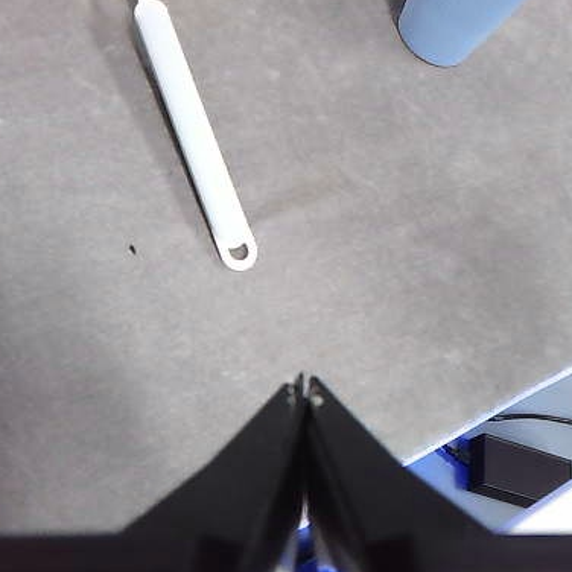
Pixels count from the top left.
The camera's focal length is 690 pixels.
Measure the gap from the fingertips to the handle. 276mm
